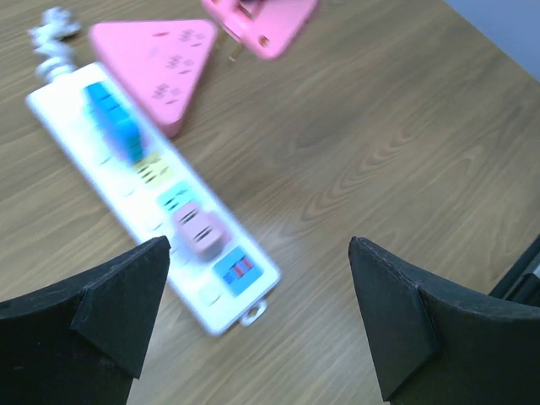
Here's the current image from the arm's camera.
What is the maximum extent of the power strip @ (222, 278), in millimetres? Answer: 313 mm or so.
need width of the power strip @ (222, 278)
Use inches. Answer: Close to 3 in.
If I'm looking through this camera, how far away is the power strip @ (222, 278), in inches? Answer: About 11 in.
